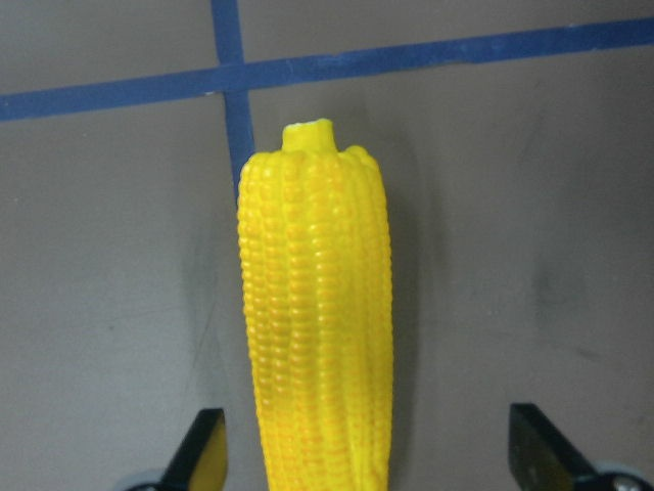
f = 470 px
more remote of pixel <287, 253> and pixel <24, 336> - Pixel <24, 336>
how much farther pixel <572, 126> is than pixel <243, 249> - 0.028 meters
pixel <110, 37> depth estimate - 0.182 meters
